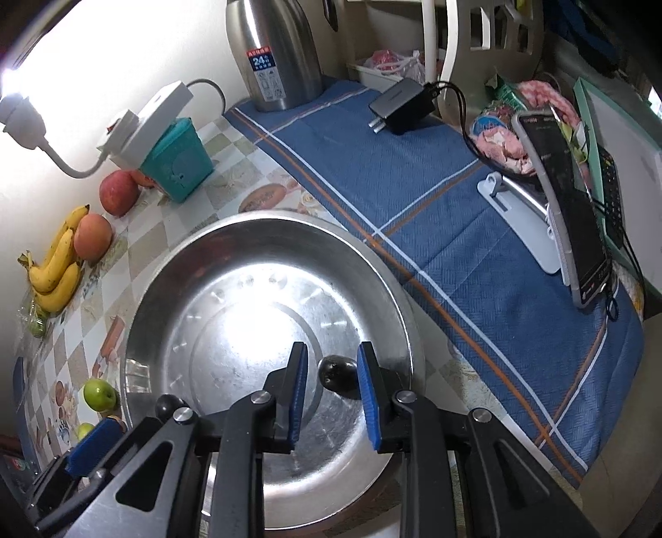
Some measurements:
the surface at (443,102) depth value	24.2 cm
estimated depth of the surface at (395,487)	12.2 cm
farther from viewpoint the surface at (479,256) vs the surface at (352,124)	the surface at (352,124)
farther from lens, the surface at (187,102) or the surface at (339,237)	the surface at (187,102)
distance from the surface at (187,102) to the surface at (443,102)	31.6 cm
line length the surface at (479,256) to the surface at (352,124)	22.3 cm
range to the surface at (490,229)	18.5 cm
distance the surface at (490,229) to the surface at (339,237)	13.6 cm
